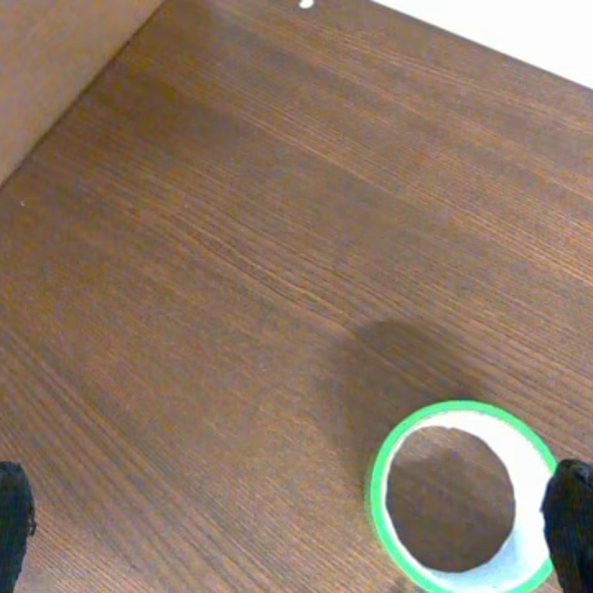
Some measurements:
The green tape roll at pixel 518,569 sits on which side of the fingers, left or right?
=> right
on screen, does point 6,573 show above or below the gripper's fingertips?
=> below
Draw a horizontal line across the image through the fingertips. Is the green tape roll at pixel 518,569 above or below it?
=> below
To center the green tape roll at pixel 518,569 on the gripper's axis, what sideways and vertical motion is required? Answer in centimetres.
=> 10.6 right, then 15.1 down
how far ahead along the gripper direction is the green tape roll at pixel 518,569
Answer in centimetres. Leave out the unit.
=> 9.6
